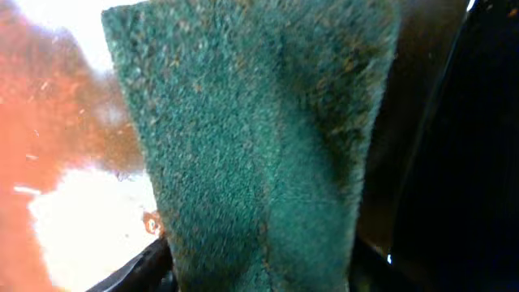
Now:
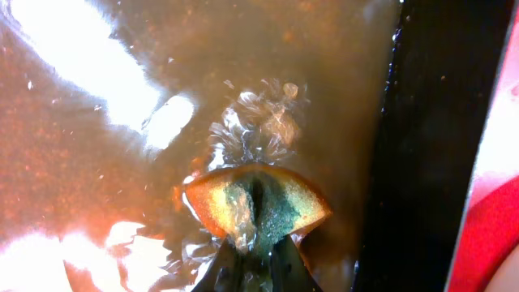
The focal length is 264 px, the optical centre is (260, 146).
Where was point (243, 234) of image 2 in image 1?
moved
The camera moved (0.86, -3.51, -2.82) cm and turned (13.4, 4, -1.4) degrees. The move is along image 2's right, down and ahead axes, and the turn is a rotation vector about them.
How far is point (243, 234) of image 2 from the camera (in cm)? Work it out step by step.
In image 1: it moved, so can't triangulate
Depth ~ 7.9 cm
